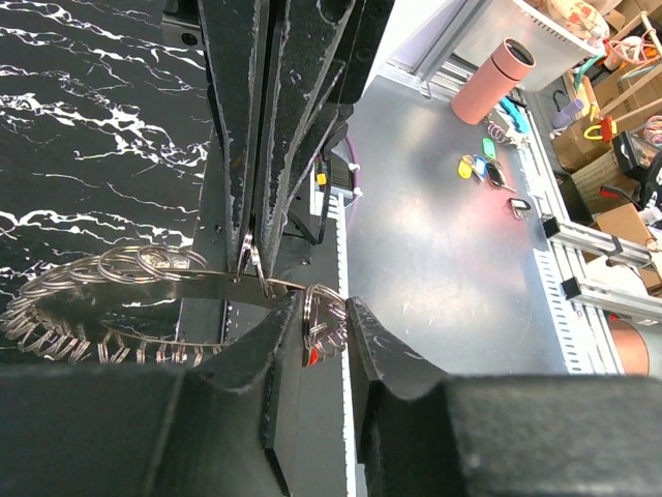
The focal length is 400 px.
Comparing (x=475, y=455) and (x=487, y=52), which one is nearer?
(x=475, y=455)

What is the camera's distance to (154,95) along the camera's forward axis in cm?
46.4

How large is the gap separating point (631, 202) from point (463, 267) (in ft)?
6.371

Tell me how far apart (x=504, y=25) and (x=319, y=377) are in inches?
28.11

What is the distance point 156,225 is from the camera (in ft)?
1.293

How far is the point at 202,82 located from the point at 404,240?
327 millimetres

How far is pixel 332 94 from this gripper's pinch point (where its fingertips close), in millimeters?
80

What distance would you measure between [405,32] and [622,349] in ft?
1.894

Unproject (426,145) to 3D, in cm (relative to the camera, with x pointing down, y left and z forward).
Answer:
(-17.0, -15.0, 64.3)

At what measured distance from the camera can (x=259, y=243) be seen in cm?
12.1

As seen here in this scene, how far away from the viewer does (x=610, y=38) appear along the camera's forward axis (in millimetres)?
3229

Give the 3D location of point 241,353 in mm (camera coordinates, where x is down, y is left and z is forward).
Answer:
(23, 20, 90)

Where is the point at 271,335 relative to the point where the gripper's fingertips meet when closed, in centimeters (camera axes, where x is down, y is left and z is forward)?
(0.2, 1.3, -4.8)

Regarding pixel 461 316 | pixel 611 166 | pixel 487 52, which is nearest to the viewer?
pixel 461 316

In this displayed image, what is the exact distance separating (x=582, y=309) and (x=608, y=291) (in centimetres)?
5.7

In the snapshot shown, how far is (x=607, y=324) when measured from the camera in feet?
2.076

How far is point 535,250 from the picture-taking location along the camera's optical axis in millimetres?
640

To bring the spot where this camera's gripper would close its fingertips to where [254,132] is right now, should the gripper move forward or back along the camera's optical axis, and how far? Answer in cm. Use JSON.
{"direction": "back", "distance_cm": 3.8}

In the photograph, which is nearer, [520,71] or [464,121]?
[520,71]

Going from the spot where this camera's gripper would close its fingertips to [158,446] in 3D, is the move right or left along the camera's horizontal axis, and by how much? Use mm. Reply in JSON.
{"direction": "left", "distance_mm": 16}

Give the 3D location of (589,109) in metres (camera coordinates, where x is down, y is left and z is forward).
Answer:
(-0.983, -1.766, 2.744)

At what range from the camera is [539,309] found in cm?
58.0

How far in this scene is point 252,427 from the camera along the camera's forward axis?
0.221 feet

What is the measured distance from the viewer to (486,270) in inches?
22.38

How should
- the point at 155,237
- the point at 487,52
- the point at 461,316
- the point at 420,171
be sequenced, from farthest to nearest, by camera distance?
1. the point at 487,52
2. the point at 420,171
3. the point at 461,316
4. the point at 155,237

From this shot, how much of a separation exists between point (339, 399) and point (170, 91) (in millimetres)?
398

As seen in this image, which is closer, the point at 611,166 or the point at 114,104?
the point at 114,104
